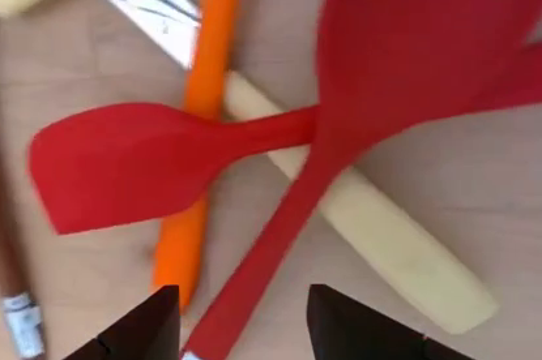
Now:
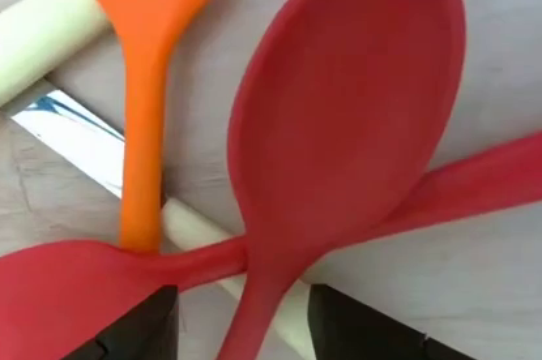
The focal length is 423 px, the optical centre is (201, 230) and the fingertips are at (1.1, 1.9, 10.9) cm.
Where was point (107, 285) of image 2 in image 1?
[171, 148]
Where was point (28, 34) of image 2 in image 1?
out of view
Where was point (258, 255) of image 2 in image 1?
[325, 129]
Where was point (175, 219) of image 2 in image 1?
[235, 91]
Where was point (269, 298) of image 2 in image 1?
[326, 173]
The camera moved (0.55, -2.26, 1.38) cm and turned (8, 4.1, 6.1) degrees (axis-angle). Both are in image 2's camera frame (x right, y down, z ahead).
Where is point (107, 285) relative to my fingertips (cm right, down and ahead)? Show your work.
Match in image 1: (171, 148)
Lens distortion: small
With the camera's turn undone = (171, 148) rotated by (-8, -4.1, -6.1) degrees = (136, 213)
Shift in y = 213 - 285 = -72 px
Pixels from centre = 213 - 230 = -17 px
Depth = (focal length * move down - pixels from centre * move ahead) / shift = (423 * (-2.26) - (-17) * 1.38) / (-72) = (-955.98 - (-23.46)) / (-72) = -932.52 / (-72) = 13.0 cm
Right of the camera = (x - centre x) * depth / focal length = (107 - 201) * 13.0 / 423 = -2.9 cm
Down from the camera = (y - centre y) * depth / focal length = (285 - 230) * 13.0 / 423 = 1.7 cm
From the fingertips = (right, down, depth) - fingertips = (-2.9, 1.7, 13.0) - (1.1, 1.9, 10.9) = (-4.0, -0.2, 2.1) cm
Between the fingers? no
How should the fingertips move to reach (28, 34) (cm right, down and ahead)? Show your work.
Match in image 1: out of view, so can't triangulate
Estimated depth ≈ 11.3 cm
Right of the camera = (x - centre x) * depth / focal length = (28 - 201) * 11.3 / 423 = -4.6 cm
Down from the camera = (y - centre y) * depth / focal length = (34 - 230) * 11.3 / 423 = -5.2 cm
From the fingertips = (right, down, depth) - fingertips = (-4.6, -5.2, 11.3) - (1.1, 1.9, 10.9) = (-5.7, -7.1, 0.4) cm
Between the fingers? no
